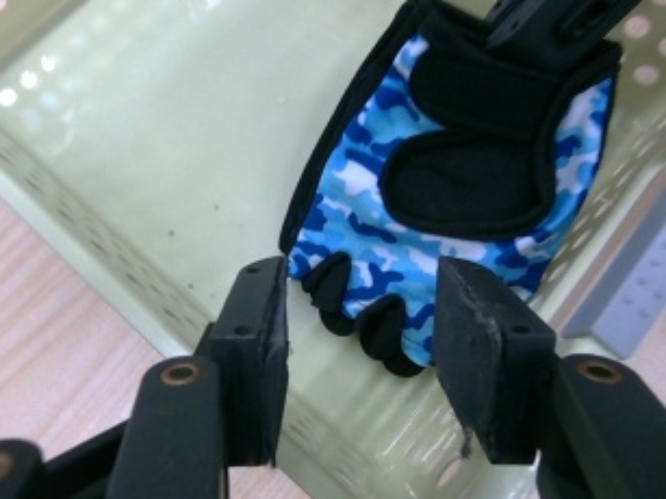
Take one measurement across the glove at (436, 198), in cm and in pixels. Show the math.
Actual size ≈ 10.9 cm
Opposite edges: (362, 349), (506, 59)
Size in pixels = √((506 − 362)² + (349 − 59)²) = 324 px
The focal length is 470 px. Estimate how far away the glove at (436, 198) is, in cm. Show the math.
Depth = focal length × actual size / size in pixels = 470 × 10.9 / 324 = 15.8 cm
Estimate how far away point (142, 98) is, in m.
0.227
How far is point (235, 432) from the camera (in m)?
0.075
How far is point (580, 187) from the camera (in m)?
0.149
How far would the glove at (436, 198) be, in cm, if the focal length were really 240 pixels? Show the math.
Depth = focal length × actual size / size in pixels = 240 × 10.9 / 324 = 8.1 cm
